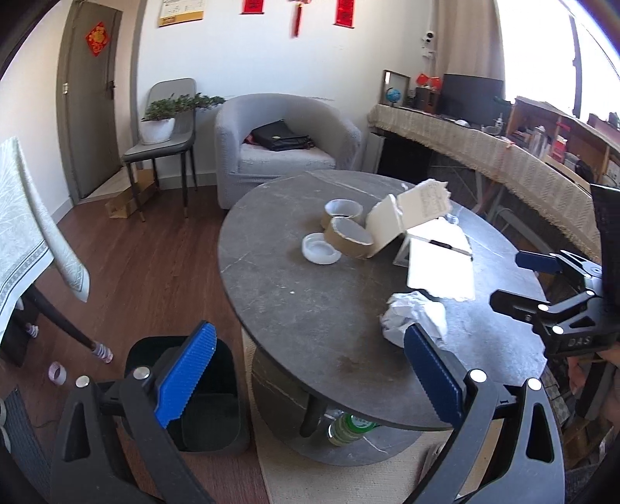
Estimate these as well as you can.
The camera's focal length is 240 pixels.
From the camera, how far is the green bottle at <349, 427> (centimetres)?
30.1 cm

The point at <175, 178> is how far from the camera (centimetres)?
151.5 cm

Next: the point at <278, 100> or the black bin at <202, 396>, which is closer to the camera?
The black bin at <202, 396>

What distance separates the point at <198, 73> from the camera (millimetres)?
1098 mm

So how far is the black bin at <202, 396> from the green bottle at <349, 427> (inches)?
17.7 in

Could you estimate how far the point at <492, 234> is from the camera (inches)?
13.7 in

